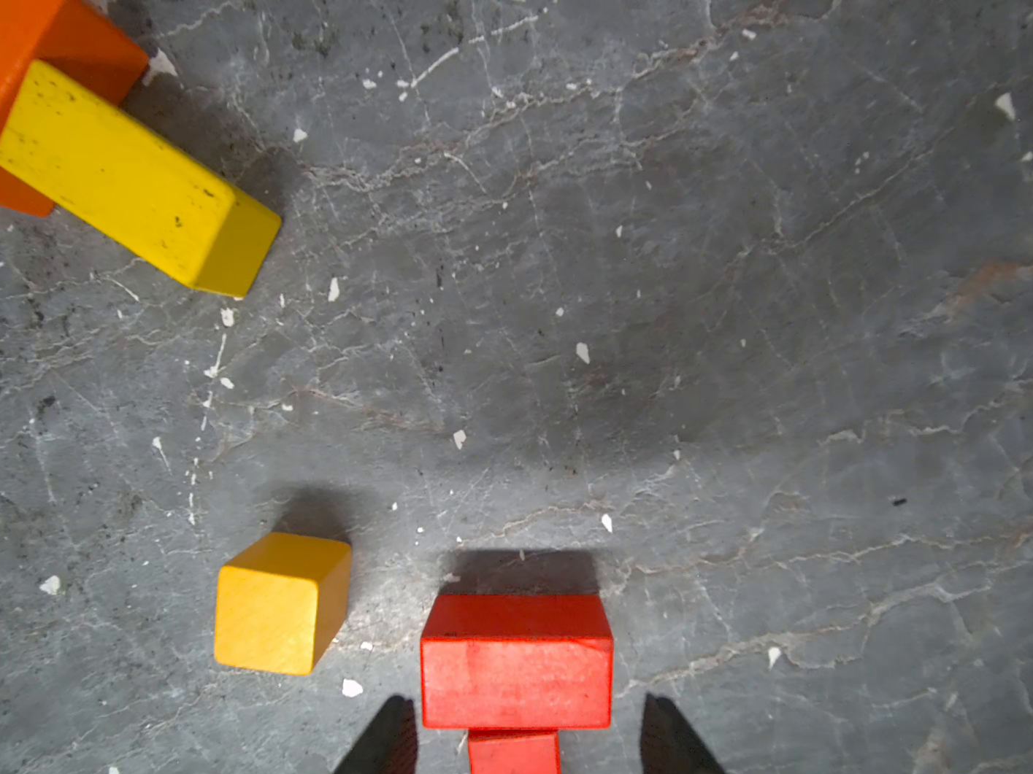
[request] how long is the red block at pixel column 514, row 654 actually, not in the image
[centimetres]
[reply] 5.9
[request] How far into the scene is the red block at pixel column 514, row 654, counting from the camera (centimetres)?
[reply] 15.2
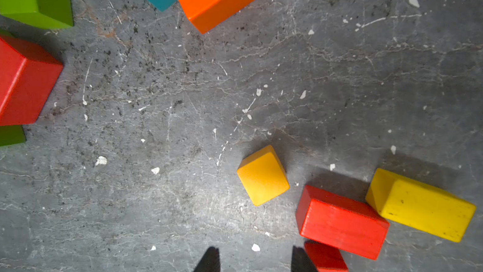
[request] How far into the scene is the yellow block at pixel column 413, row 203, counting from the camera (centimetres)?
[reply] 14.7
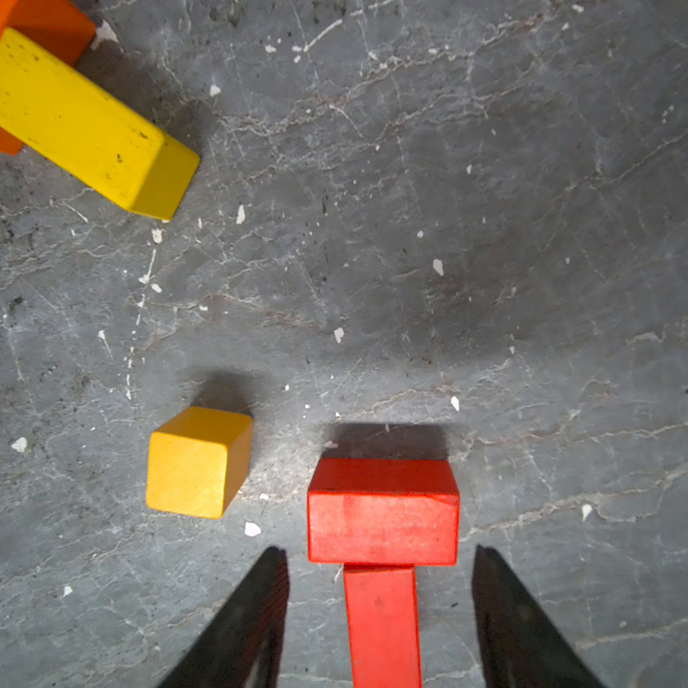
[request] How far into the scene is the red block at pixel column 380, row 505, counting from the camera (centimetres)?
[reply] 15.1
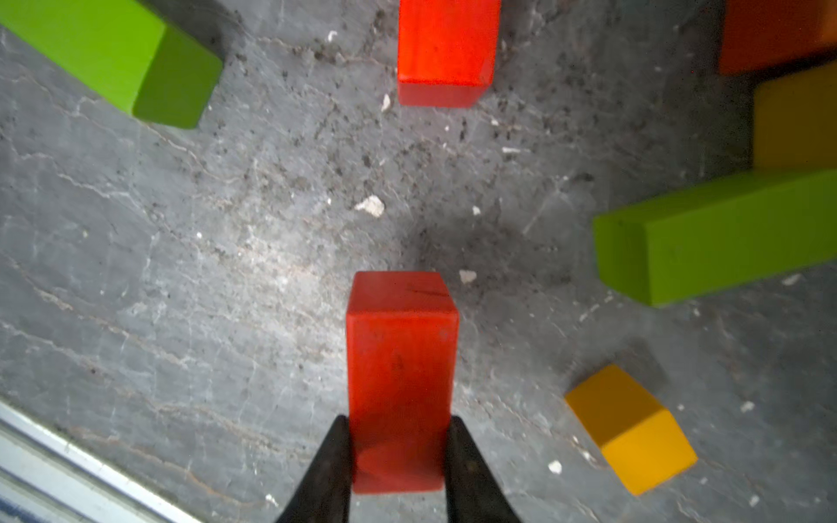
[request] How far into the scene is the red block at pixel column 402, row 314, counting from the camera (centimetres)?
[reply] 7.4
